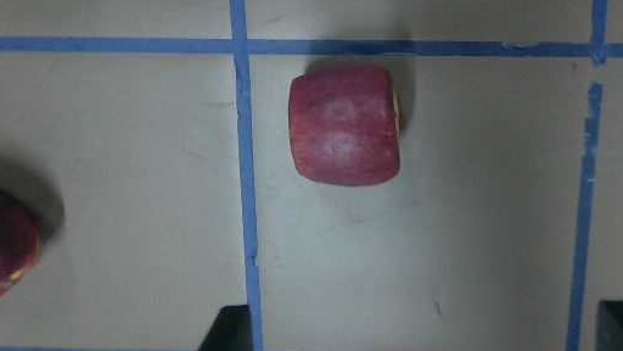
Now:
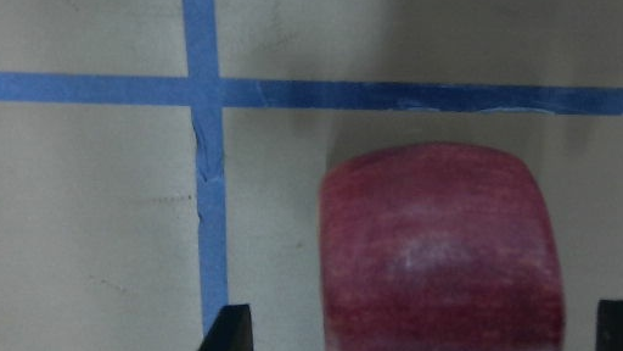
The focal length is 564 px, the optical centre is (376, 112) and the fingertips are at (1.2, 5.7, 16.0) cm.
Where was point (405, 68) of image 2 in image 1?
[339, 32]
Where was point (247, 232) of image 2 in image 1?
[262, 123]
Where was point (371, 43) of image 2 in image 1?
[321, 19]
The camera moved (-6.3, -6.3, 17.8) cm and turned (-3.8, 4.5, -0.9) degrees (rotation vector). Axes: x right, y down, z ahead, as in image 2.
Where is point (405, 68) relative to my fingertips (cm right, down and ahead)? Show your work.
In image 1: (339, 32)
Lens distortion: small
Corrected for the turn = (339, 32) rotated by (3.8, -4.5, 0.9) degrees = (295, -8)
Shift in x = 295 - 405 = -110 px
Pixels from centre = 295 - 376 = -81 px
Depth = (focal length × move right - pixels from centre × move ahead) / shift = (564 × (-6.3) - (-81) × 17.8) / (-110) = (-3553.2 - (-1441.8)) / (-110) = -2111.4 / (-110) = 19.2 cm
Right of the camera = (x - centre x) × depth / focal length = (405 - 376) × 19.2 / 564 = 1.0 cm
Down from the camera = (y - centre y) × depth / focal length = (68 - 112) × 19.2 / 564 = -1.5 cm
From the fingertips = (right, down, depth) - fingertips = (1.0, -1.5, 19.2) - (1.2, 5.7, 16.0) = (-0.2, -7.2, 3.2) cm
Between the fingers? no
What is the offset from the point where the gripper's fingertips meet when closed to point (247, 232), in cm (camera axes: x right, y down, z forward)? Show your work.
In image 1: (262, 123)
Lens distortion: small
Corrected for the turn = (262, 123) rotated by (3.8, -4.5, 0.9) degrees = (215, 83)
Shift in y = 83 - 232 = -149 px
Pixels from centre = 83 - 112 = -29 px
Depth = (focal length × move down - pixels from centre × move ahead) / shift = (564 × (-6.3) - (-29) × 17.8) / (-149) = (-3553.2 - (-516.2)) / (-149) = -3037 / (-149) = 20.4 cm
Right of the camera = (x - centre x) × depth / focal length = (247 - 376) × 20.4 / 564 = -4.7 cm
Down from the camera = (y - centre y) × depth / focal length = (232 - 112) × 20.4 / 564 = 4.3 cm
From the fingertips = (right, down, depth) - fingertips = (-4.7, 4.3, 20.4) - (1.2, 5.7, 16.0) = (-5.9, -1.4, 4.4) cm
Between the fingers? no
